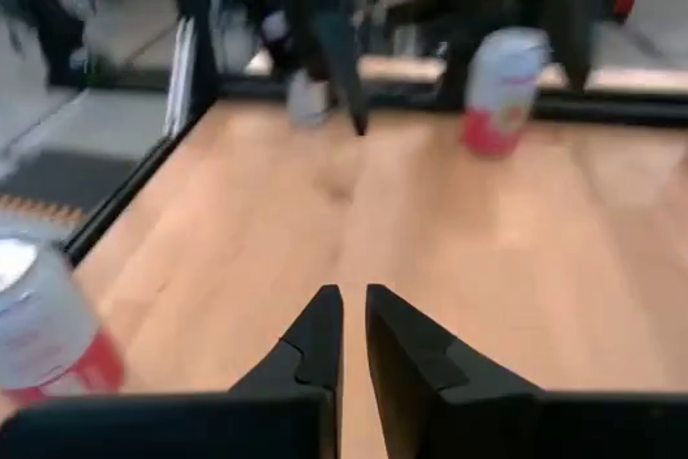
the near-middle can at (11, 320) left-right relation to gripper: left
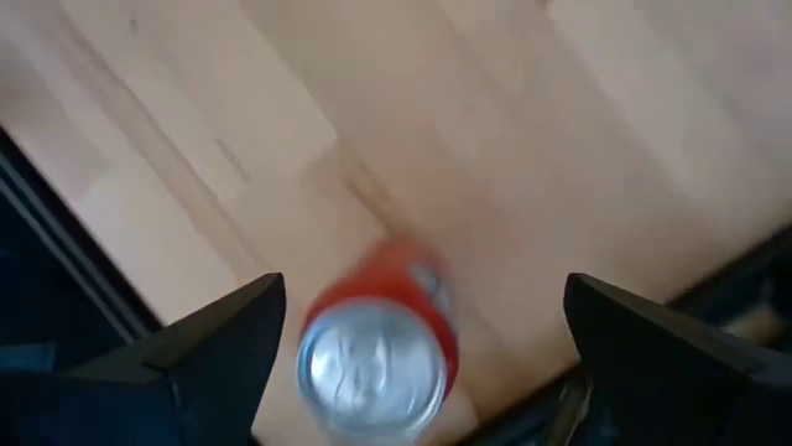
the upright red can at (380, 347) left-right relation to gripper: left
